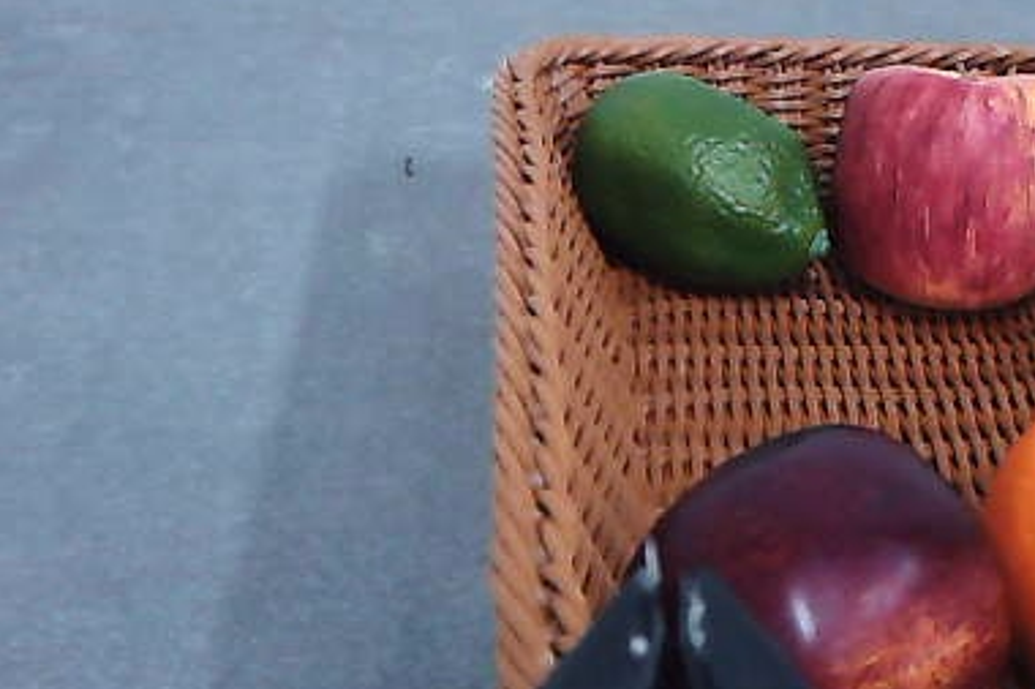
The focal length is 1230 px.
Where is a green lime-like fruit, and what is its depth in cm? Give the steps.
Pixel: (693, 181)
Endpoints: (579, 136), (829, 243)
Size in the image = √((829 - 579)² + (243 - 136)²) = 272 px
True size ≈ 8.0 cm
Depth = focal length · true size / size in the image = 1230 · 8.0 / 272 = 36.2 cm
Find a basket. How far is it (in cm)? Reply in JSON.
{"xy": [633, 382], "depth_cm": 33.3}
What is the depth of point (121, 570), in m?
0.283
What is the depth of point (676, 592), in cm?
12.8
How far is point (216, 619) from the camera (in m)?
0.273
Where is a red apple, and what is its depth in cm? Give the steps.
Pixel: (960, 167)
Endpoints: (947, 307), (964, 73)
Size in the image = √((964 - 947)² + (307 - 73)²) = 235 px
True size ≈ 6.5 cm
Depth = focal length · true size / size in the image = 1230 · 6.5 / 235 = 34.0 cm
